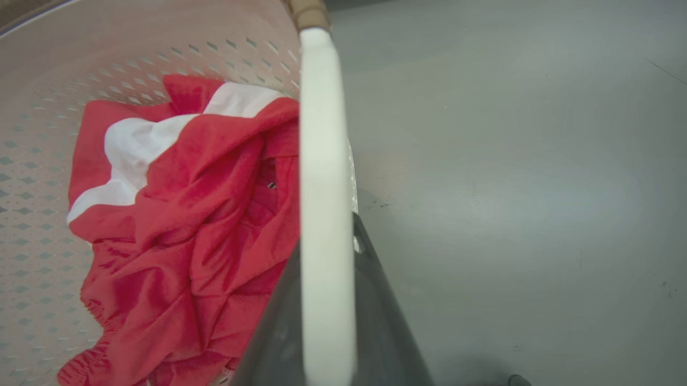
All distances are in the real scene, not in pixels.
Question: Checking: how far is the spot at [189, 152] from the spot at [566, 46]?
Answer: Approximately 246 mm

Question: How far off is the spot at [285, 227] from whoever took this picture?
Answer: Approximately 152 mm

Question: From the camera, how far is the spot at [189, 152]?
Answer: Approximately 145 mm

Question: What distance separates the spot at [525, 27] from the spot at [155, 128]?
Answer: Approximately 249 mm

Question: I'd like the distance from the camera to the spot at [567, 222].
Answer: Approximately 163 mm

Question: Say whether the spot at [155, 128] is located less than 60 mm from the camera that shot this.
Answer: No

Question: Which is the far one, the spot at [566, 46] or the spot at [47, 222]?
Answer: The spot at [47, 222]

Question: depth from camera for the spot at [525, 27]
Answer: Approximately 176 mm

